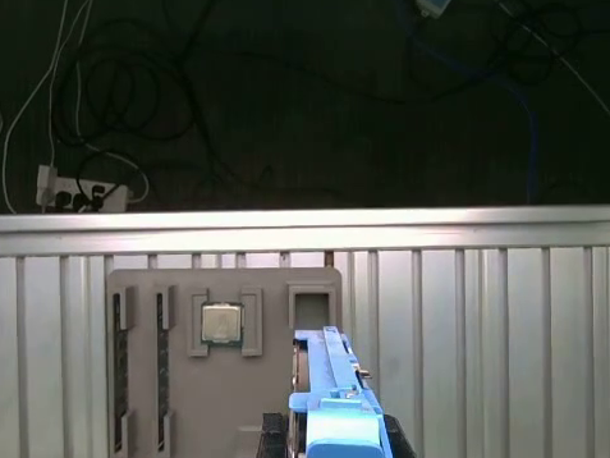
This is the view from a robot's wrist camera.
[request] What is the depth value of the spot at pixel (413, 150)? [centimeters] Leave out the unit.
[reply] 131.6
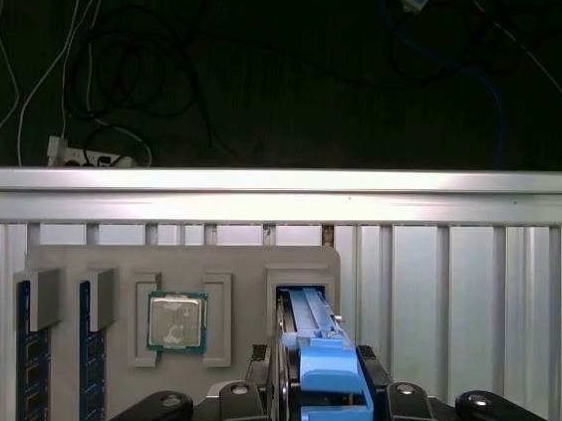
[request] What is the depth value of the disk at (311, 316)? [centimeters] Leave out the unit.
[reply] 16.7
